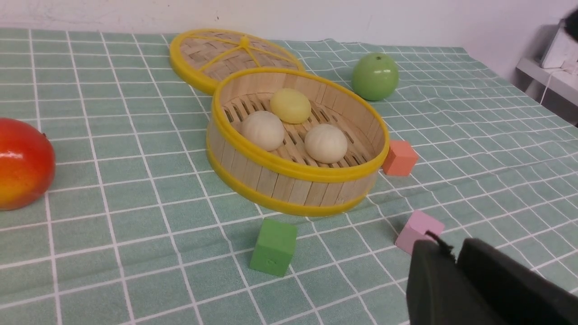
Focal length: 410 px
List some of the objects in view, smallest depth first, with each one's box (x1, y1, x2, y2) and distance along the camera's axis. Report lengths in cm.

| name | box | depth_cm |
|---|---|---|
| red apple | [0, 118, 56, 211] | 33.7 |
| green block | [250, 218, 297, 277] | 36.3 |
| round bamboo basket | [206, 68, 389, 217] | 41.8 |
| pink block | [395, 210, 444, 255] | 42.5 |
| white egg | [240, 111, 285, 151] | 45.4 |
| white egg | [304, 124, 348, 164] | 47.0 |
| orange block | [382, 140, 419, 176] | 52.4 |
| yellow egg | [270, 88, 311, 124] | 52.5 |
| round bamboo lid | [169, 29, 304, 95] | 62.0 |
| green round fruit | [352, 53, 399, 101] | 66.8 |

